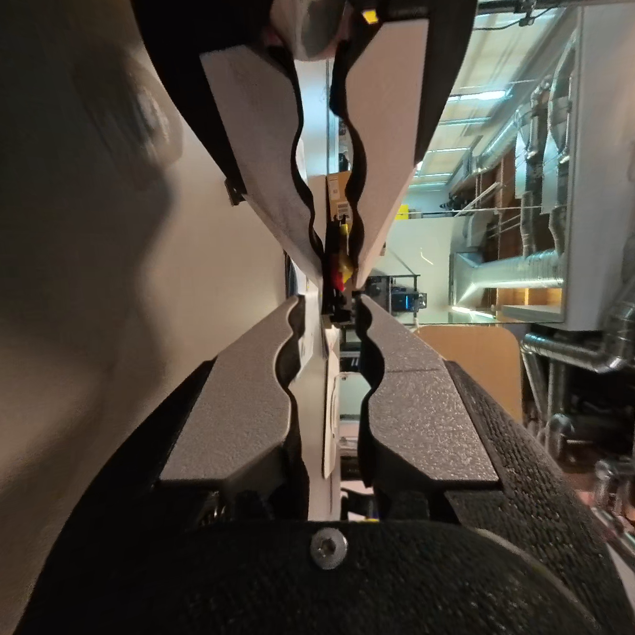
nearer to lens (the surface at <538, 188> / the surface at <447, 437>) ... surface at <447, 437>
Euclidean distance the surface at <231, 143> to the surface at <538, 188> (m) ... 4.987
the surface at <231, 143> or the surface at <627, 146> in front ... surface at <231, 143>
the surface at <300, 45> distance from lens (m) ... 0.111
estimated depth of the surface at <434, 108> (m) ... 0.106
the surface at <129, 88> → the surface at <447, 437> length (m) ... 0.157
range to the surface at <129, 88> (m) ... 0.123
